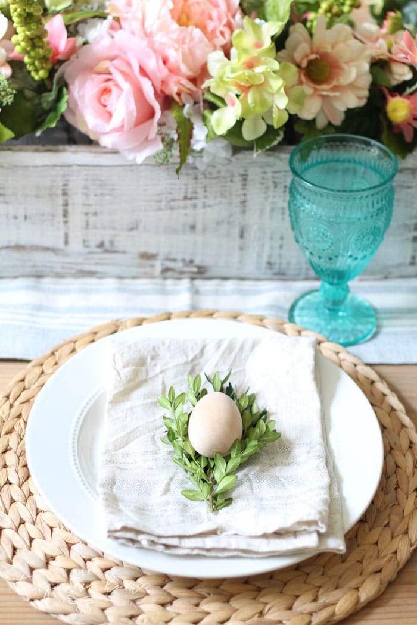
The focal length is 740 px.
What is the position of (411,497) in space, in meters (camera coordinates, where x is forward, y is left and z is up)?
(0.68, -0.19, -0.17)

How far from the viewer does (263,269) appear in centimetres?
101

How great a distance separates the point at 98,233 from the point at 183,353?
294 mm

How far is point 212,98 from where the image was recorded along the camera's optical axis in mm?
828

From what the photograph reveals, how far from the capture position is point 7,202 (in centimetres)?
94

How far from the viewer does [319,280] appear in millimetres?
1026

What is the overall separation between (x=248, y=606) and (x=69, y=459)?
0.20 metres

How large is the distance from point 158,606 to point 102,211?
0.52 meters

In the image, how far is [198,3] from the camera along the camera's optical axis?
816 millimetres

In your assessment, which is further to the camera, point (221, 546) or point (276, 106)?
point (276, 106)

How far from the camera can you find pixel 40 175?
918mm

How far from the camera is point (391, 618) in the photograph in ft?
2.02

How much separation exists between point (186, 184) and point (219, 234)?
84 millimetres

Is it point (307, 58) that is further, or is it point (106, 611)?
point (307, 58)

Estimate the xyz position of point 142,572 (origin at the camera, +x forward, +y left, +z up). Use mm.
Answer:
(621, 56, -219)

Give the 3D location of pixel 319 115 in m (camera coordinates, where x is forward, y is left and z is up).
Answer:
(0.88, -0.13, 0.24)

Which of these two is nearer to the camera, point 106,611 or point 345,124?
point 106,611

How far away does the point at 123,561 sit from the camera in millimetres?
606

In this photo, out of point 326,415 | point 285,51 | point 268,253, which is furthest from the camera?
point 268,253

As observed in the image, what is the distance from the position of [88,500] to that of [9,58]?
1.69ft

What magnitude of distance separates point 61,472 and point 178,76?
1.47ft

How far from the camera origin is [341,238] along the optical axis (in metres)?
0.84

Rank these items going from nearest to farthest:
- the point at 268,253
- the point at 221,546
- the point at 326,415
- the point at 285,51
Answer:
1. the point at 221,546
2. the point at 326,415
3. the point at 285,51
4. the point at 268,253
